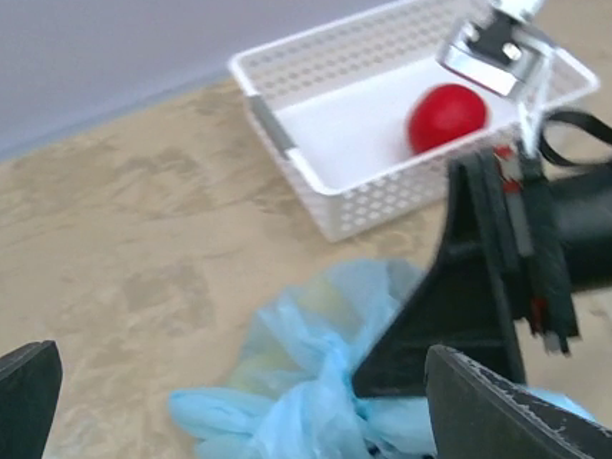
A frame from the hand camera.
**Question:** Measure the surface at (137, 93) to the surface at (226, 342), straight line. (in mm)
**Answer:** ~351 millimetres

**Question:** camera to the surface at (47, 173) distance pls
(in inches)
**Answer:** I'd say 25.1 inches.

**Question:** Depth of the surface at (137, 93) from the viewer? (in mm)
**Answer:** Its depth is about 716 millimetres.

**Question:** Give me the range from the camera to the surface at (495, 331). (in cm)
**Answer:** It's roughly 25.8 centimetres from the lens.

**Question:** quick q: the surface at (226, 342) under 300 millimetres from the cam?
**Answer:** Nope.

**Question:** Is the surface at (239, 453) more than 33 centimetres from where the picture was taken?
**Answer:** Yep.

